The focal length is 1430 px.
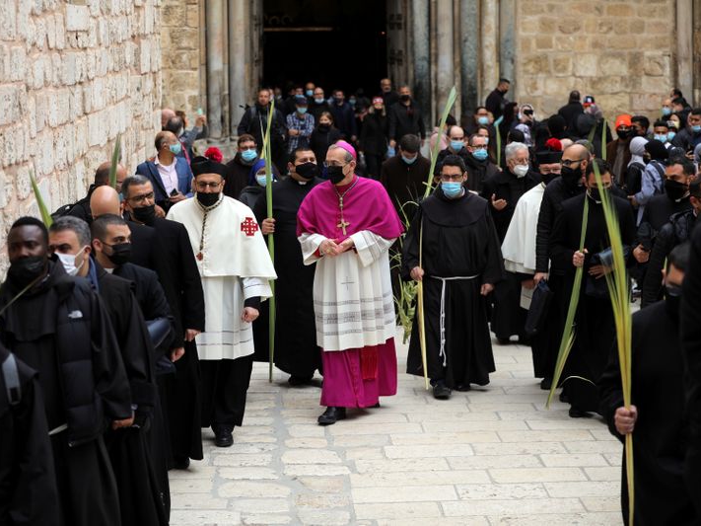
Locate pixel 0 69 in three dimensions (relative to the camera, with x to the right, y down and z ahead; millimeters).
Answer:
(-1844, -1018, 7566)

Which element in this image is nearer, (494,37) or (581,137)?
(581,137)

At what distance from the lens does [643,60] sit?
22.2m

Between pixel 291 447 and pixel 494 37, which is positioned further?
pixel 494 37

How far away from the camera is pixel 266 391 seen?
405 inches

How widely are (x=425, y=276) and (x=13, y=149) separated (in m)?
3.35

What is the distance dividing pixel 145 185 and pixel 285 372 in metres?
3.17

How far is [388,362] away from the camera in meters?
9.55

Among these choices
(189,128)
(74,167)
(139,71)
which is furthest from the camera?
(189,128)

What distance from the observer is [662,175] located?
13280mm

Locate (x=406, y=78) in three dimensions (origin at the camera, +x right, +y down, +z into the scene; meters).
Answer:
(0.90, -2.96, 23.00)

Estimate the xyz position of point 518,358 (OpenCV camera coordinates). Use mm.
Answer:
(1337, 763, 11430)

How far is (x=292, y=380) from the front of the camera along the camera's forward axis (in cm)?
1044

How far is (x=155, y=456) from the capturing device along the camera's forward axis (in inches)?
261

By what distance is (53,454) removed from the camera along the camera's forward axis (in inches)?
214

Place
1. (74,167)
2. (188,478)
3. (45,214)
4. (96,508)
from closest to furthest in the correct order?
(96,508) < (45,214) < (188,478) < (74,167)

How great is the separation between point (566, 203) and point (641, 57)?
13.5 m

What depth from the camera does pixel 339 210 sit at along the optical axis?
9.33 m

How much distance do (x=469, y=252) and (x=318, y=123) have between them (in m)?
9.28

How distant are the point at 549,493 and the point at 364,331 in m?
2.06

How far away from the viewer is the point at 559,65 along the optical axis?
22200mm

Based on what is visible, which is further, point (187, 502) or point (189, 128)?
point (189, 128)

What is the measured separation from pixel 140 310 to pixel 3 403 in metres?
1.27
